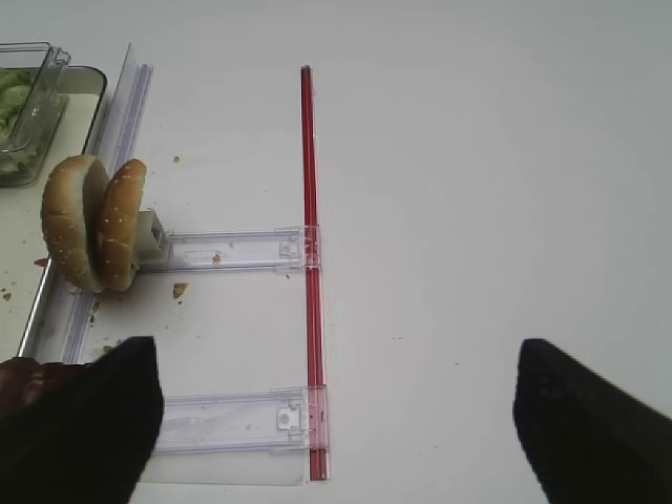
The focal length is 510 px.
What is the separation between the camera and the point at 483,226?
37.2 centimetres

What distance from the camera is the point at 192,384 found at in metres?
0.30

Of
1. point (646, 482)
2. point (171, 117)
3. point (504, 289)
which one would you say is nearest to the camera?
point (646, 482)

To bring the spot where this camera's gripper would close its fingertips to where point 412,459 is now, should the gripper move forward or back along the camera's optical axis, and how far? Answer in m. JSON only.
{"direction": "forward", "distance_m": 0.161}

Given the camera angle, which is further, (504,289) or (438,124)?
(438,124)

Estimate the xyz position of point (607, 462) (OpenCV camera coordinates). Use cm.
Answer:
(4.3, 3.6, 8.3)

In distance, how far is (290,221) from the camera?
371 millimetres

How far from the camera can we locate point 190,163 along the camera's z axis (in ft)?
1.32

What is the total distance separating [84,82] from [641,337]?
0.46m

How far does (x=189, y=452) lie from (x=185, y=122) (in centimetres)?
26.4

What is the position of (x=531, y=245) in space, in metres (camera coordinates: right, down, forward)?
(0.136, 0.006, 0.362)

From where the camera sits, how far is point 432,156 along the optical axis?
0.41 meters

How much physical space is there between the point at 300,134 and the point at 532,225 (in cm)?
19.5

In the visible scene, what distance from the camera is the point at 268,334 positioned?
0.32 meters

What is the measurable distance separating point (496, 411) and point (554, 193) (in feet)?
0.59

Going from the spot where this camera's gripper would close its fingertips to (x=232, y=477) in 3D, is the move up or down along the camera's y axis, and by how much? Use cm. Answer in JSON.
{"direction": "down", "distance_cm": 9.6}

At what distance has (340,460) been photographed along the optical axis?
279mm

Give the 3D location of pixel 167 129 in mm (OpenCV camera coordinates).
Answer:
(-142, -88, 425)

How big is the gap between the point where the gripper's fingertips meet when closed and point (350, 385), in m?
0.19

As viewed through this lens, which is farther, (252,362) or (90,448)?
(252,362)

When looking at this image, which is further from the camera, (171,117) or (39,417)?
(171,117)

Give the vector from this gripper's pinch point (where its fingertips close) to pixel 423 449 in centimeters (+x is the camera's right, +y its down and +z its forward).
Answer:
(4.7, 8.4, 16.4)

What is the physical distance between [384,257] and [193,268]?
0.13 m

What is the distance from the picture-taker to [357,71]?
47.2 centimetres

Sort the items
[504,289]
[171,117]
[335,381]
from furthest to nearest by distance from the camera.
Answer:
[171,117] → [504,289] → [335,381]

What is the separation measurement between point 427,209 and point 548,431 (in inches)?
11.19

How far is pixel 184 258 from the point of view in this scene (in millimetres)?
350
